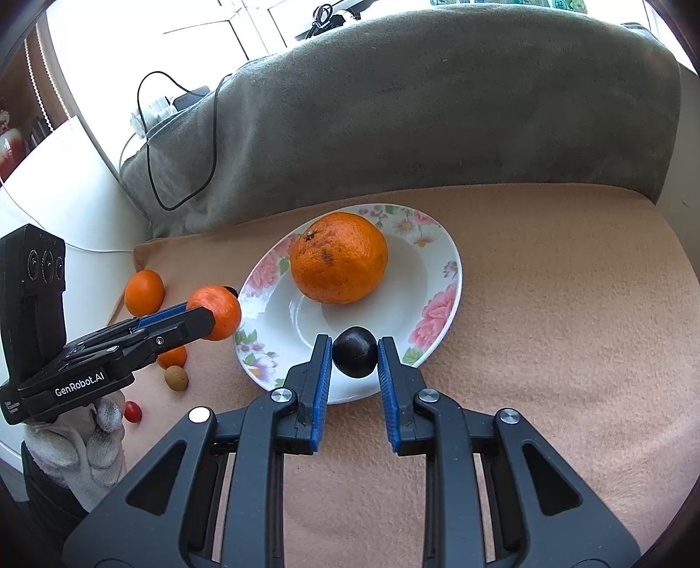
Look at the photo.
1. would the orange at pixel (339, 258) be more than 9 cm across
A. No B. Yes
A.
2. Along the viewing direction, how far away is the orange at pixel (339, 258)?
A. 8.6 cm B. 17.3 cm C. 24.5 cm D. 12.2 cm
B.
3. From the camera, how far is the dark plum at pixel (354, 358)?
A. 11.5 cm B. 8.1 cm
A.
